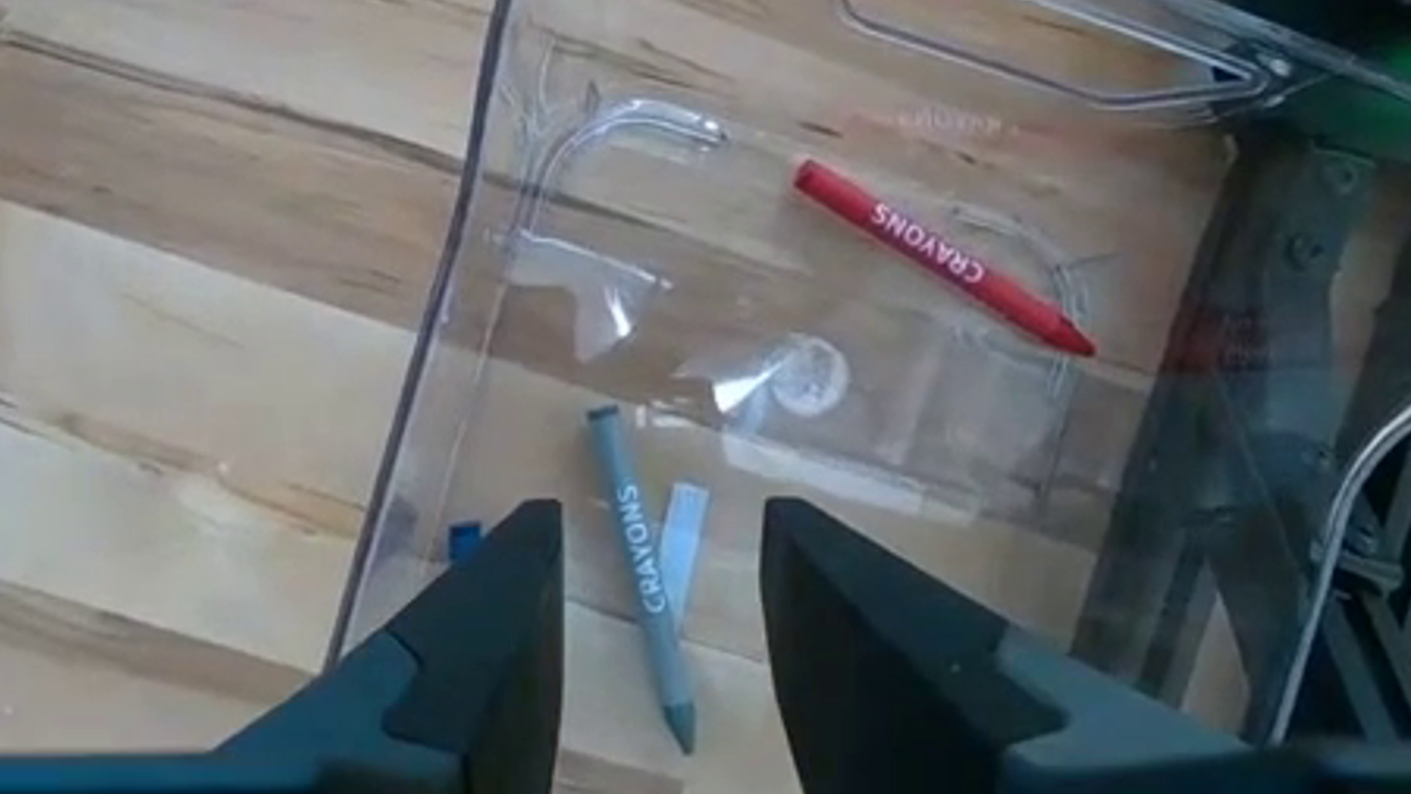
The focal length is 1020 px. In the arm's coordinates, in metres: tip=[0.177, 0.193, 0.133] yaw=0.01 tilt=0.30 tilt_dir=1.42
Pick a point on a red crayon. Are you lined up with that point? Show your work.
Red crayon: at (845, 196)
Where the gripper would land: (594, 408)
Error right in the image ≈ 0.062 m
Error up in the image ≈ 0.052 m
Image right, in the arm's axes = (cos(yaw), sin(yaw)) = (cos(0.01), sin(0.01)) = (1.000, 0.010)
Image up, in the arm's axes = (-sin(yaw), cos(yaw)) = (-0.010, 1.000)
Move = error right · image right + error up · image up = 0.062 · (1.000, 0.010) + 0.052 · (-0.010, 1.000) = (0.061, 0.053) m
Target = tip + move = (0.177, 0.193) + (0.061, 0.053) = (0.238, 0.246) m
Distance to move = √(0.061² + 0.053²) = 0.081 m
Lined up (within 0.02 m)? 0.081 ≥ 0.02, so no
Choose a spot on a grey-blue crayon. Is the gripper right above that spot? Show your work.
Grey-blue crayon: at (606, 428)
Where the gripper would land: (594, 408)
Error right in the image ≈ 0.003 m
Error up in the image ≈ -0.005 m
Image right, in the arm's axes = (cos(yaw), sin(yaw)) = (cos(0.01), sin(0.01)) = (1.000, 0.010)
Image up, in the arm's axes = (-sin(yaw), cos(yaw)) = (-0.010, 1.000)
Move = error right · image right + error up · image up = 0.003 · (1.000, 0.010) + (-0.005) · (-0.010, 1.000) = (0.003, -0.005) m
Target = tip + move = (0.177, 0.193) + (0.003, -0.005) = (0.180, 0.188) m
Distance to move = √(0.003² + (-0.005)²) = 0.006 m
Lined up (within 0.02 m)? 0.006 < 0.02, so yes
